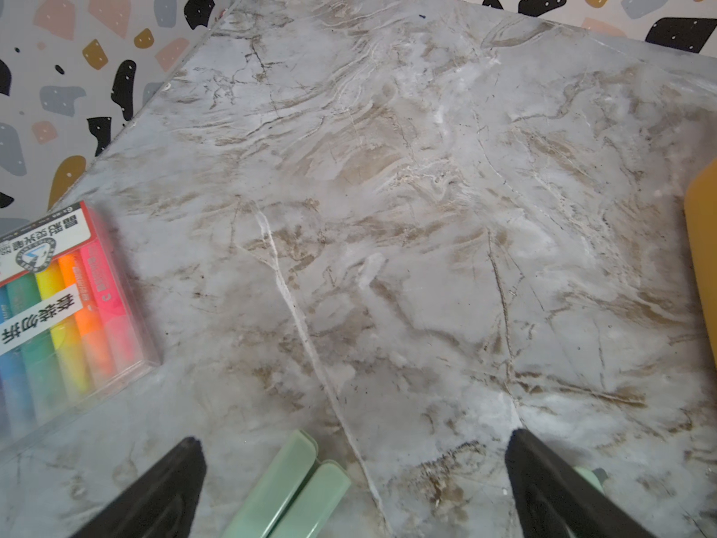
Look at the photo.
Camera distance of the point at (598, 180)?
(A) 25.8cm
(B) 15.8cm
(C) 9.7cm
(A)

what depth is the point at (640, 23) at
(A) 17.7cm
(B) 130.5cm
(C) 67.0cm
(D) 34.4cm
(D)

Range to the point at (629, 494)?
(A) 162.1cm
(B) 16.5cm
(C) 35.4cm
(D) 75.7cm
(B)

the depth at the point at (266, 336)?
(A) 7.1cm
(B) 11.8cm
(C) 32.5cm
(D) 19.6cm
(D)

